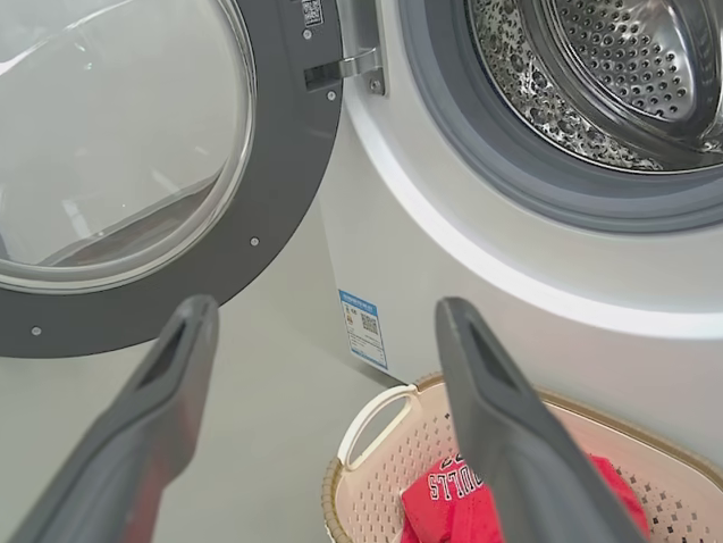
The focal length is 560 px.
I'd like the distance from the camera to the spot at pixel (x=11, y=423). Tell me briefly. About 79.0 centimeters.
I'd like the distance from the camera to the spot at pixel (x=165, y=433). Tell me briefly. About 8.2 centimeters.
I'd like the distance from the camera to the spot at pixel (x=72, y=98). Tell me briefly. About 38.5 centimeters.
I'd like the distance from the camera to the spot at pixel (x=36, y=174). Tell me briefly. About 39.1 centimeters.
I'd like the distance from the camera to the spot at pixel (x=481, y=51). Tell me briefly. About 47.2 centimeters.
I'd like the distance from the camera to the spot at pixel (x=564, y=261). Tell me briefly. About 47.2 centimeters.
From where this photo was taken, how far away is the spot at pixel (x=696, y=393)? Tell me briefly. Looks like 43.4 centimeters.
